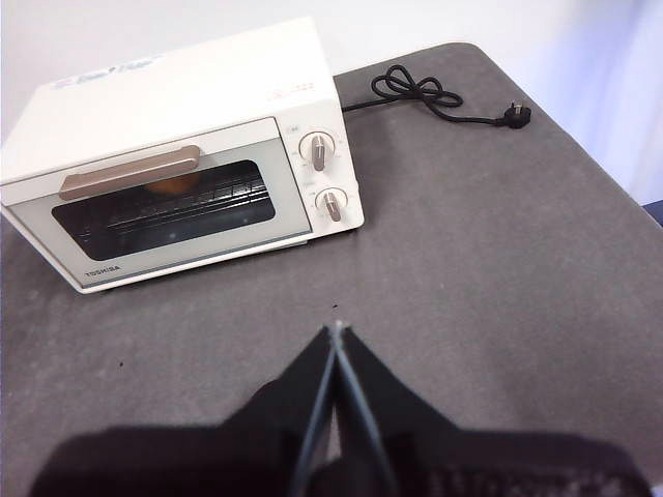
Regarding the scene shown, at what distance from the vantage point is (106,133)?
47.5 cm

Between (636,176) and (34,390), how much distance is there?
4.781ft

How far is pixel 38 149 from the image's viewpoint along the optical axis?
0.477 meters

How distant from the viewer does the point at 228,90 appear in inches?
19.36

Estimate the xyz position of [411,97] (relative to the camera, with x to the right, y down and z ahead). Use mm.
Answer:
(120, -249, 779)

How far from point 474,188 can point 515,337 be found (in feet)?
0.750

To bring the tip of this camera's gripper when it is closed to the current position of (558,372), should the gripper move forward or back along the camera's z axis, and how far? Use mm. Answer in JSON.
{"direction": "forward", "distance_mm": 299}

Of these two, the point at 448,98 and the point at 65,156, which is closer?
the point at 65,156

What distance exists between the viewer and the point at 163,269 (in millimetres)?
571

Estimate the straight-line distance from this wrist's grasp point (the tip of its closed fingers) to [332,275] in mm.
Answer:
427

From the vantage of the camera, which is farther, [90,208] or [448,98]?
[448,98]

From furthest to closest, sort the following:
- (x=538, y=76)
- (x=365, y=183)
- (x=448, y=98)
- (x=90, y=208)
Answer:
(x=538, y=76) → (x=448, y=98) → (x=365, y=183) → (x=90, y=208)

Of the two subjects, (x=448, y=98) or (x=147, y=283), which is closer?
(x=147, y=283)

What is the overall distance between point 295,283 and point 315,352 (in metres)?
0.456

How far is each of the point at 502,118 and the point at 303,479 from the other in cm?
70.0

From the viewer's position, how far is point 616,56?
1016mm

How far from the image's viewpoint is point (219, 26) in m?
0.806

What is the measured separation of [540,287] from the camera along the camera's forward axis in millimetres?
499

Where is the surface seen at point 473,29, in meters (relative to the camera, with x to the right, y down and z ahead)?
(0.259, -0.420, 0.906)

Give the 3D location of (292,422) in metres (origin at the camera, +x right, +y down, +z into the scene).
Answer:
(-0.008, 0.030, 0.080)

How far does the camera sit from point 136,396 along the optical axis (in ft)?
1.622

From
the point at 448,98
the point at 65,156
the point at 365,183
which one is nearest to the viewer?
the point at 65,156

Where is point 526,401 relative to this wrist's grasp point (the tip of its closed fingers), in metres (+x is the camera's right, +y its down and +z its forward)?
(0.167, 0.112, 0.286)

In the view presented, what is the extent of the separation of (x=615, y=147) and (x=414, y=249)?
938 mm

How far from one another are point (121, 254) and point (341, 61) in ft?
1.854

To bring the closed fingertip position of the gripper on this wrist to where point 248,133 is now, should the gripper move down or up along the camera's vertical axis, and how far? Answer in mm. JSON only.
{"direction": "up", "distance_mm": 137}

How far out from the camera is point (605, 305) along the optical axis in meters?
0.470
